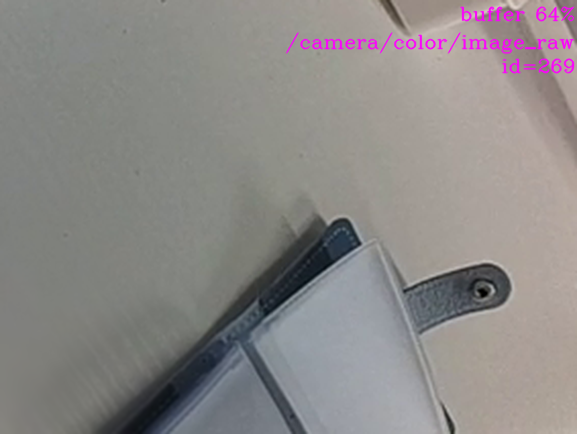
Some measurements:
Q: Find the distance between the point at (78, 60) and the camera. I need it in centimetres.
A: 19.4 cm.
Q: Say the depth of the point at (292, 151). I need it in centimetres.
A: 25.7 cm.
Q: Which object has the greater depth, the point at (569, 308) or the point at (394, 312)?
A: The point at (569, 308).
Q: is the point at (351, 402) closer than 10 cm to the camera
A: No.
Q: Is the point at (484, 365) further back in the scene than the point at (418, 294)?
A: Yes.
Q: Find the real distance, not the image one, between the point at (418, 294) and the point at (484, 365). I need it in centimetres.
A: 7.6 cm.
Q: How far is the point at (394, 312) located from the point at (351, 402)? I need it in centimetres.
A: 4.1 cm.
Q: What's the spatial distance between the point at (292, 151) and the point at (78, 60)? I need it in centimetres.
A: 9.2 cm.
